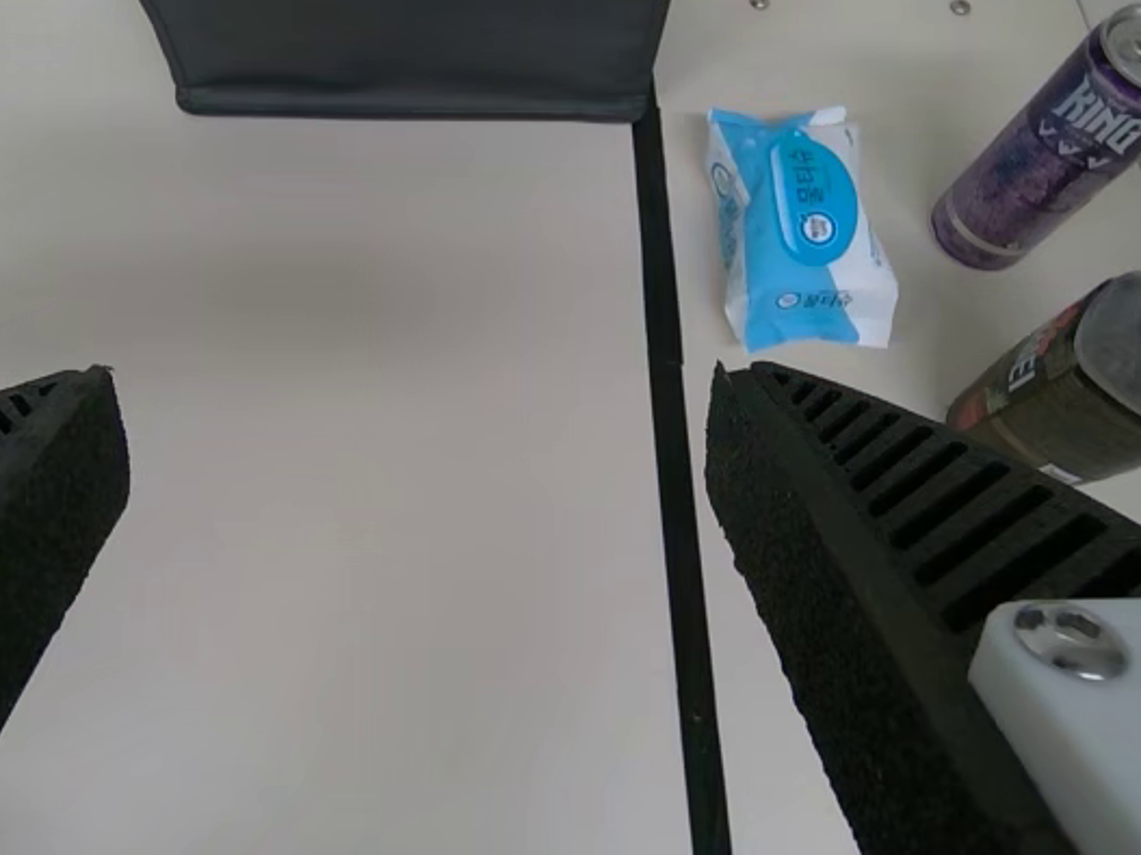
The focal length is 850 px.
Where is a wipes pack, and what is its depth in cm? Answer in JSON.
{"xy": [810, 275], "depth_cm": 44.0}
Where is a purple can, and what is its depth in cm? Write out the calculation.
Location: (1098, 109)
Edges: (1029, 102), (1107, 180)
Size in pixels = sqrt((1107 - 1029)^2 + (180 - 102)^2) = 110 px
Actual size ≈ 5.2 cm
Depth = focal length * actual size / size in pixels = 850 * 5.2 / 110 = 40.2 cm
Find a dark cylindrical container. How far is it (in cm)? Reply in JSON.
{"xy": [1074, 401], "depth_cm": 35.2}
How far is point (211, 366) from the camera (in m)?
0.47
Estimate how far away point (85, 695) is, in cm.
39.8
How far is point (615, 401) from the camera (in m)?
0.46
